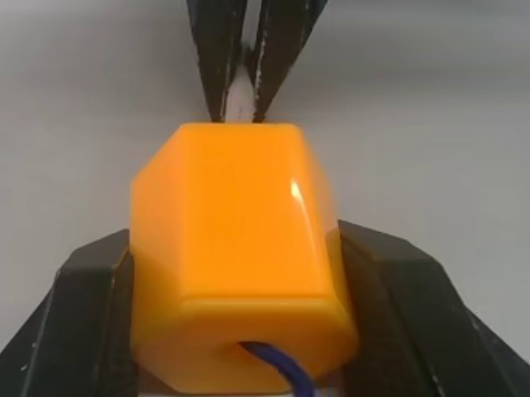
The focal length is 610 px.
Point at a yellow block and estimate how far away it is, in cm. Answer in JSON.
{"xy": [241, 260], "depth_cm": 7.6}
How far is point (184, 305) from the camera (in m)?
0.074
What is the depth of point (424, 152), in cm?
12.3
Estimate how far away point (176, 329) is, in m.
0.076
